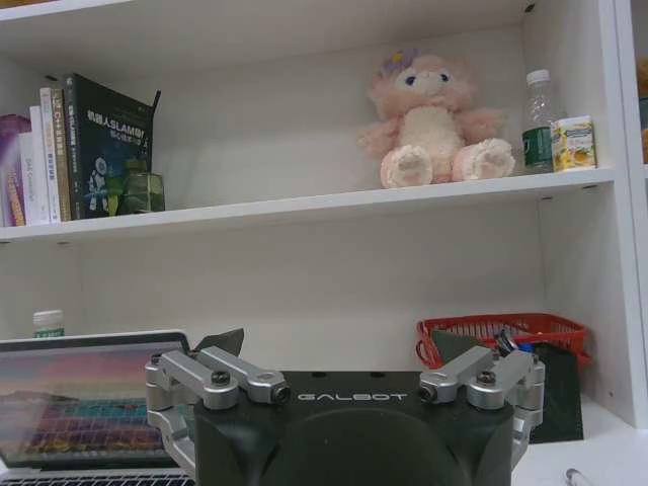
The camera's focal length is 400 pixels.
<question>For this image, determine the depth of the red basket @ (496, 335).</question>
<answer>It's about 575 millimetres away.</answer>
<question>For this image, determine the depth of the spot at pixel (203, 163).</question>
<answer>It's about 838 millimetres away.</answer>
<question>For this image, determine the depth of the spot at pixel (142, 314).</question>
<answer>It's about 856 millimetres away.</answer>
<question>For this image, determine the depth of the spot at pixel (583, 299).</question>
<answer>It's about 622 millimetres away.</answer>
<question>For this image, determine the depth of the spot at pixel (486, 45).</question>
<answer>It's about 762 millimetres away.</answer>
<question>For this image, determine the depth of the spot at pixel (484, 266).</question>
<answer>It's about 770 millimetres away.</answer>
